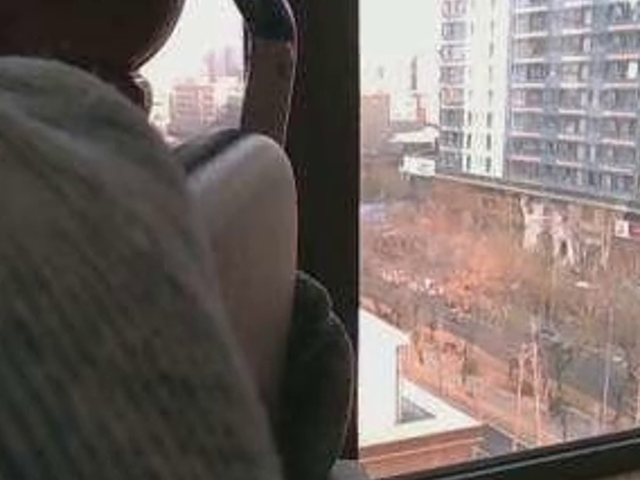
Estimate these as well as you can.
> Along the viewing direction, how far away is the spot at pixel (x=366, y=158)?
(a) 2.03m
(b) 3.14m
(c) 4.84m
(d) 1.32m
(d) 1.32m
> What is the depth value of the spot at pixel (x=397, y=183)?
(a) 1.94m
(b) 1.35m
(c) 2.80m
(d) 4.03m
(b) 1.35m
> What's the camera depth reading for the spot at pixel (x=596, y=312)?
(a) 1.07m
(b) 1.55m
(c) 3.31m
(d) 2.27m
(b) 1.55m
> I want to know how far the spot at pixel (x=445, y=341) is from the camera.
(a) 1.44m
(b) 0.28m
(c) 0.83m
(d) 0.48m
(a) 1.44m
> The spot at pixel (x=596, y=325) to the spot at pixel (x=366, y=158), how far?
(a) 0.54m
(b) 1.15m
(a) 0.54m
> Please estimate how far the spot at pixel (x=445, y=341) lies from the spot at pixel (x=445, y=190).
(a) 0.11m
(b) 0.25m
(b) 0.25m
